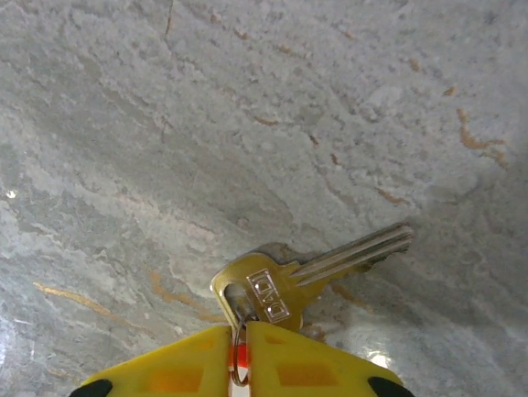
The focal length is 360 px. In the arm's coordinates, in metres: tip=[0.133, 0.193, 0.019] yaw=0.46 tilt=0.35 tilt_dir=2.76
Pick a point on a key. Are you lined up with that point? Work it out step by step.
Key: at (254, 288)
Spot straight below the gripper: (246, 326)
Gap right in the picture ≈ 0.003 m
Gap up in the picture ≈ 0.012 m
Picture right, in the arm's axes = (cos(yaw), sin(yaw)) = (cos(0.46), sin(0.46)) = (0.896, 0.444)
Picture up, in the arm's axes = (-sin(yaw), cos(yaw)) = (-0.444, 0.896)
Move = gap right · picture right + gap up · picture up = 0.003 · (0.896, 0.444) + 0.012 · (-0.444, 0.896) = (-0.003, 0.012) m
Target = tip + move = (0.133, 0.193) + (-0.003, 0.012) = (0.130, 0.205) m
Distance to move = √((-0.003)² + 0.012²) = 0.012 m
Lined up (within 0.02 m)? 0.012 < 0.02, so yes
